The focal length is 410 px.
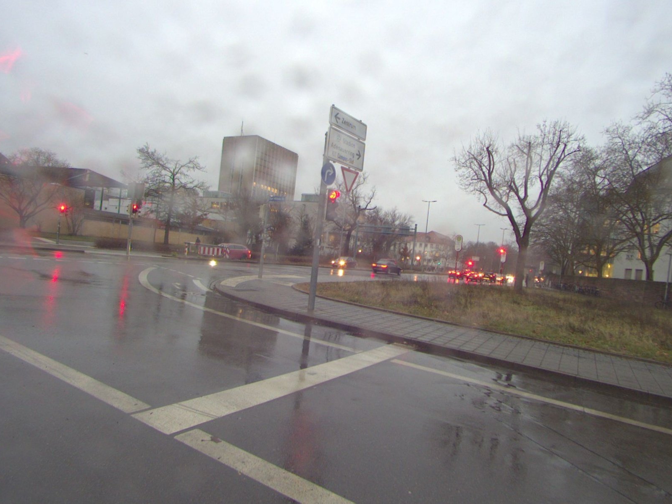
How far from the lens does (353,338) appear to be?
860cm

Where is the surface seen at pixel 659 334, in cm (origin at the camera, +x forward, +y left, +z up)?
(1121, -868, -214)

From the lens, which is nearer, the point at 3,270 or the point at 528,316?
the point at 3,270

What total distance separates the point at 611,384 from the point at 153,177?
55.5m

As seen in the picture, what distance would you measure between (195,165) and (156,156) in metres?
5.36

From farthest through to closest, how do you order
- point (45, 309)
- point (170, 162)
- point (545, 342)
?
point (170, 162) → point (545, 342) → point (45, 309)

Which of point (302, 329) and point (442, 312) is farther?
point (442, 312)

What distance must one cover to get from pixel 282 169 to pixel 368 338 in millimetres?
5059

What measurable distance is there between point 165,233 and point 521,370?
6495cm

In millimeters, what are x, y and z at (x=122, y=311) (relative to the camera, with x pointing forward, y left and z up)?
(8208, 4288, -1138)

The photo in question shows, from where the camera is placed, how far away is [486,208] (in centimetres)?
2729

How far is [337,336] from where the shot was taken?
8.65m

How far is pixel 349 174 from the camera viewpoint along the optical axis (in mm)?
11582

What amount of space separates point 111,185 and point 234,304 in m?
76.5

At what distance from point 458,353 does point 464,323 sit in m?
3.16

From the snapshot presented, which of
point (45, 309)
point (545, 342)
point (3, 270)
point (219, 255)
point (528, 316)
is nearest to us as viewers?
point (45, 309)

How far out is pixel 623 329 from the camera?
11434 millimetres

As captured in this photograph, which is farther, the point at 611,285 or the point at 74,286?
the point at 611,285

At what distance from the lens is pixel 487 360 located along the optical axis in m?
7.93

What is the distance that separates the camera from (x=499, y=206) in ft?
81.7

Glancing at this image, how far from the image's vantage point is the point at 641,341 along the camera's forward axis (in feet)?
35.1

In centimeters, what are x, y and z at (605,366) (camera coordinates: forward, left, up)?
(820, -531, -216)

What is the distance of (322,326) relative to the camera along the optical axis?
9524 mm
